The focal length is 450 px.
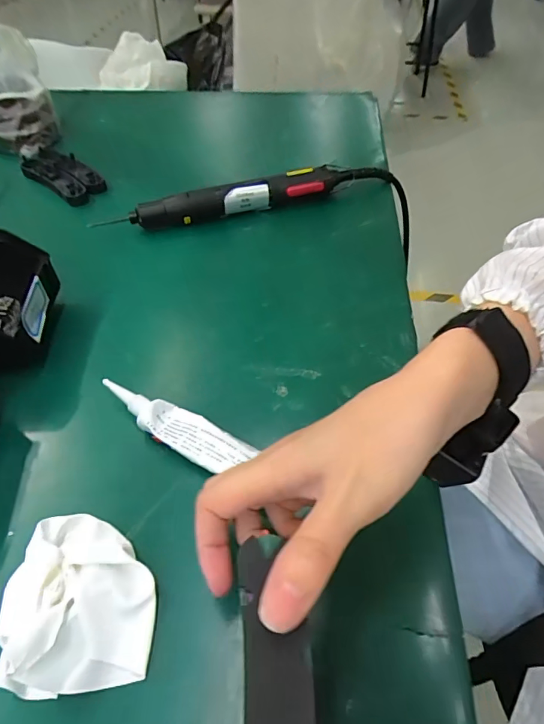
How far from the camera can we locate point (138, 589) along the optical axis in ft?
0.83

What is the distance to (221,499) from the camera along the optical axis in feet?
0.73

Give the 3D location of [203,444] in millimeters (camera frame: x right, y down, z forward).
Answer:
(-47, 56, 307)

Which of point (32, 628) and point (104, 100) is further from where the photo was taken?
point (104, 100)

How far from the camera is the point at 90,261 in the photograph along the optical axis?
49.9cm

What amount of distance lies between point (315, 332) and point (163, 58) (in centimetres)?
82.7

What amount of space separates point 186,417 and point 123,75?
0.89m

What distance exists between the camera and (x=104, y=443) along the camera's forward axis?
328 millimetres

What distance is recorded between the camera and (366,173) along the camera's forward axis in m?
0.55

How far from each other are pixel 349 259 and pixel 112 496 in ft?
1.05

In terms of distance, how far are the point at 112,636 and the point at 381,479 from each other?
0.17 metres

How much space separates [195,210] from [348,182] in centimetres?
18.7

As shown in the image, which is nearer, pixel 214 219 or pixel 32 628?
pixel 32 628

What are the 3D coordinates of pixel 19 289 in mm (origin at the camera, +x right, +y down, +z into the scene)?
(-236, -68, 423)

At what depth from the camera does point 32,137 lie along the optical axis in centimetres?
63.7

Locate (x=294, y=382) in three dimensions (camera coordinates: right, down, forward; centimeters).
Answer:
(1.8, 1.7, 36.5)

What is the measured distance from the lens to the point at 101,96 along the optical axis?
77.0cm

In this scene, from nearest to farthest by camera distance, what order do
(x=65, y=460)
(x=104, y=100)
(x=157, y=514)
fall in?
(x=157, y=514)
(x=65, y=460)
(x=104, y=100)

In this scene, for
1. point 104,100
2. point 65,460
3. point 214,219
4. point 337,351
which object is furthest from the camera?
point 104,100

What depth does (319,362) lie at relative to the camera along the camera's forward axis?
375 millimetres

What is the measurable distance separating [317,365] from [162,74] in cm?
85.3

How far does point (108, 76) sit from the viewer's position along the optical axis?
918 mm

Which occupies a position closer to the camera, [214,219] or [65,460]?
[65,460]
